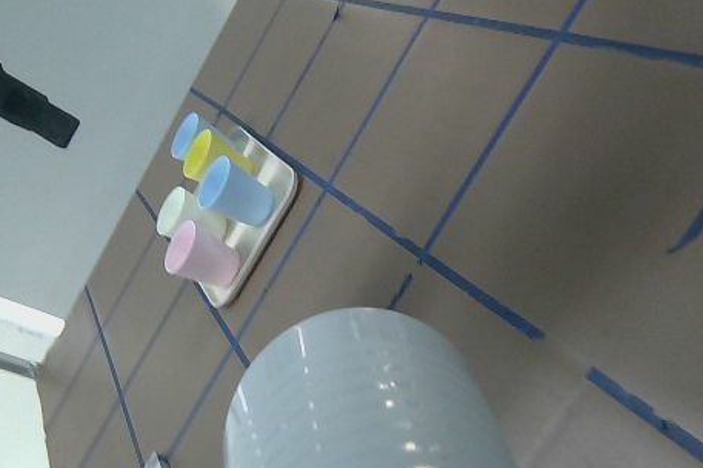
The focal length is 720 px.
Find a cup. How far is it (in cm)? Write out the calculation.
Pixel: (197, 256)
Opposite edges: (171, 240), (230, 280)
Size in pixels = sqrt((230 - 171)^2 + (280 - 240)^2) = 71 px
Actual size ≈ 9.9 cm
Depth = focal length * actual size / size in pixels = 720 * 9.9 / 71 = 100.4 cm
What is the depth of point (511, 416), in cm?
56.0
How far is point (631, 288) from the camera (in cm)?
51.8
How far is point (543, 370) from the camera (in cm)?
55.2
